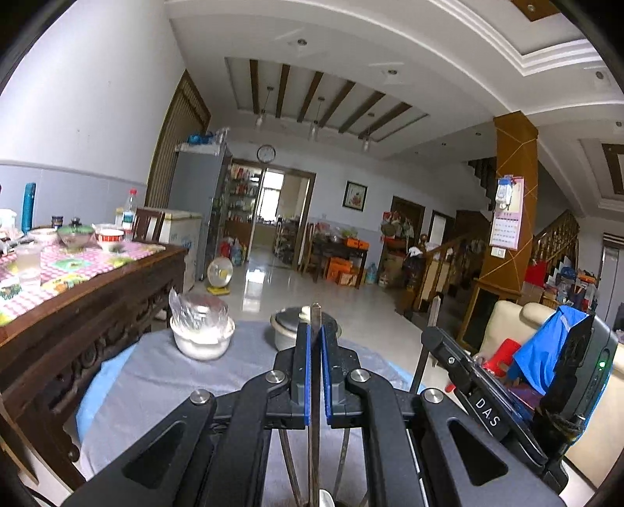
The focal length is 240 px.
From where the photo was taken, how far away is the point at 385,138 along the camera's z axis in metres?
3.576

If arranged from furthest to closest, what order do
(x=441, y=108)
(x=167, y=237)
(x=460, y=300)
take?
(x=460, y=300) → (x=441, y=108) → (x=167, y=237)

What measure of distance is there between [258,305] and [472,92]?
3329 mm

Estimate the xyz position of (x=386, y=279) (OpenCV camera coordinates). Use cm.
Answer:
(159.0, 24.2, 492.2)

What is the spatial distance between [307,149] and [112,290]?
15.524 feet

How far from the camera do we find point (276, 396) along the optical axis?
7.3 cm

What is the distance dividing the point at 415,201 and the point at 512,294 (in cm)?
400.4

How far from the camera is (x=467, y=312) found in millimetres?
2032

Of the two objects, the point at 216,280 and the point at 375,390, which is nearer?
the point at 375,390

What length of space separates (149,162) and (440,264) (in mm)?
3920

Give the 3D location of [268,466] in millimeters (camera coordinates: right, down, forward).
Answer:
(-72, 334, 295)

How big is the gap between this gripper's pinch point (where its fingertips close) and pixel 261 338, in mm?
670

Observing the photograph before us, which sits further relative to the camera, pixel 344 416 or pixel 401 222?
pixel 401 222

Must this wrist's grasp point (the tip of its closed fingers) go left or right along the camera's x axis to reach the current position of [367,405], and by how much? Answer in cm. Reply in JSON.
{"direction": "right", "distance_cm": 1.8}

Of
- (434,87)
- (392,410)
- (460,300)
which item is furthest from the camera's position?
(460,300)

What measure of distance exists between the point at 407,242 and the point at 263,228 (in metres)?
3.299

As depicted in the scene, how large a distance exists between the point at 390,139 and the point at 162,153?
137.59 inches

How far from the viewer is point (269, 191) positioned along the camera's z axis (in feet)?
15.782

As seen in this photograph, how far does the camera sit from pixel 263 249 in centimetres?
526.0

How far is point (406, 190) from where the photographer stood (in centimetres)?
498.3

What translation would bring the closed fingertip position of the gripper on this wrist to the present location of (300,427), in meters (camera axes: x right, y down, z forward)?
(-0.003, 0.017, -0.064)

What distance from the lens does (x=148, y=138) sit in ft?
5.552

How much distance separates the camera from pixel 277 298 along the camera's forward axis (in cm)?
299.5

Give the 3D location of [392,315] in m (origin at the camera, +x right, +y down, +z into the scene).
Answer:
(1.122, 0.663, 3.159)

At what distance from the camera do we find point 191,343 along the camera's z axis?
0.515 m

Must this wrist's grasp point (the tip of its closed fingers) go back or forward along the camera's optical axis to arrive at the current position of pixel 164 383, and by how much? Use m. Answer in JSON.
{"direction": "forward", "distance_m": 0.284}

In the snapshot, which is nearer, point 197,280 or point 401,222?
point 197,280
